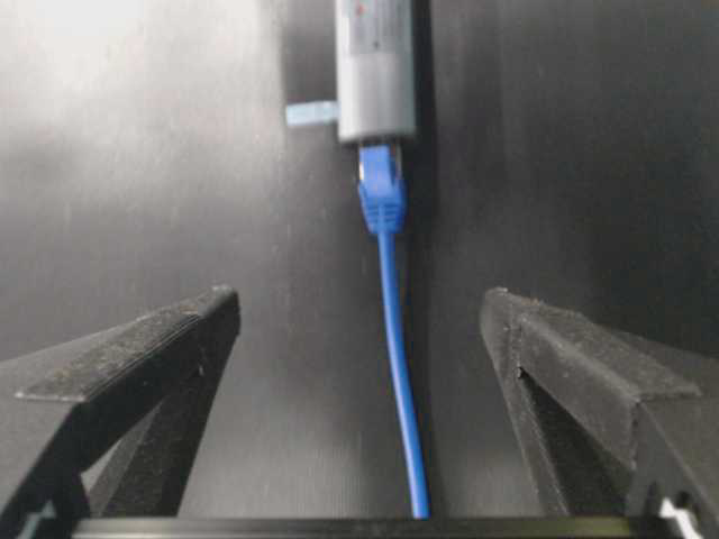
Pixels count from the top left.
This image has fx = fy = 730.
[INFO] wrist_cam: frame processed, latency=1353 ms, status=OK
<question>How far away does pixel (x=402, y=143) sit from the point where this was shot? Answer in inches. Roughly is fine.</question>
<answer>9 inches</answer>
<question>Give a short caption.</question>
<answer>Blue network cable plugged into a grey device</answer>
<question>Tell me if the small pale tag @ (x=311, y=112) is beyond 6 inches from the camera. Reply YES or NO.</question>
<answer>YES</answer>
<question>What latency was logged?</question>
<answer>The logged latency was 1353 ms.</answer>
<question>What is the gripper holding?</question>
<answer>The gripper is open and isn't holding anything.</answer>
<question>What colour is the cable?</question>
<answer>Bright blue</answer>
